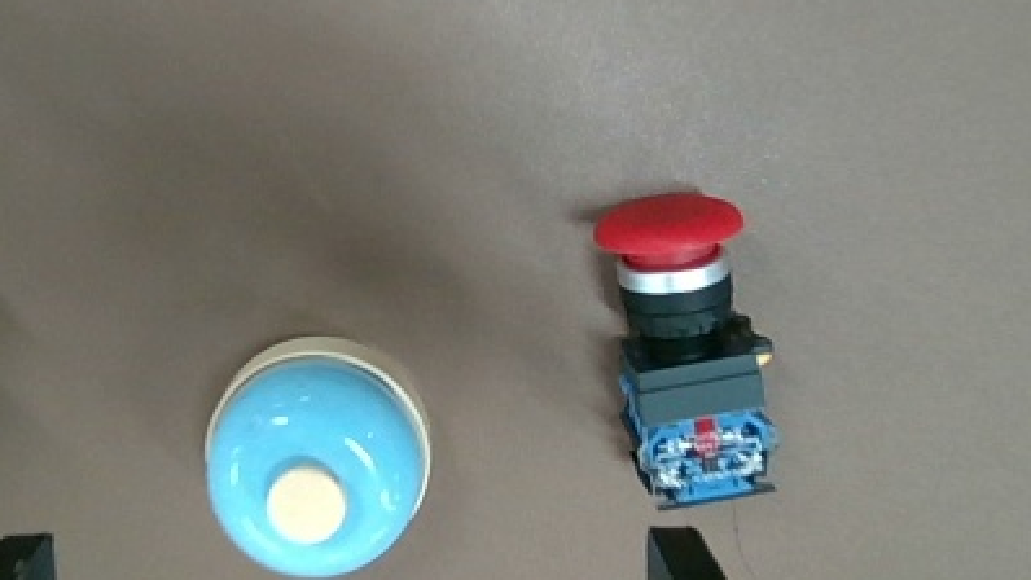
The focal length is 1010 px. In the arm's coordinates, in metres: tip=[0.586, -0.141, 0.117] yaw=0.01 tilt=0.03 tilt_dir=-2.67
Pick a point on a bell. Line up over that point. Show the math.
Bell: at (319, 459)
Where the gripper would land: (387, 334)
Gap right in the picture: about -0.016 m
Gap up in the picture: about -0.023 m
Picture right, in the arm's axes = (cos(yaw), sin(yaw)) = (cos(0.01), sin(0.01)) = (1.000, 0.010)
Picture up, in the arm's axes = (-sin(yaw), cos(yaw)) = (-0.010, 1.000)
Move = gap right * picture right + gap up * picture up = -0.016 * (1.000, 0.010) + (-0.023) * (-0.010, 1.000) = (-0.016, -0.023) m
New position = tip + move = (0.586, -0.141) + (-0.016, -0.023) = (0.570, -0.164) m
Distance to move = sqrt((-0.016)^2 + (-0.023)^2) = 0.028 m
Lined up to begin with (within 0.02 m)? 0.028 >= 0.02, so no
